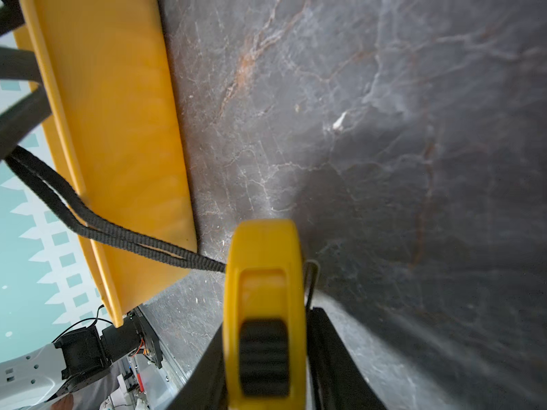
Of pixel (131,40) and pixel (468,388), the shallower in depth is pixel (468,388).
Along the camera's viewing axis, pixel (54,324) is 26.0 inches out.
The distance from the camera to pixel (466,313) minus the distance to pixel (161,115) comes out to -2.8 inches.
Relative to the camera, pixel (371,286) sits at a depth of 3.6 inches.
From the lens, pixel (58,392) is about 14.5 inches away.
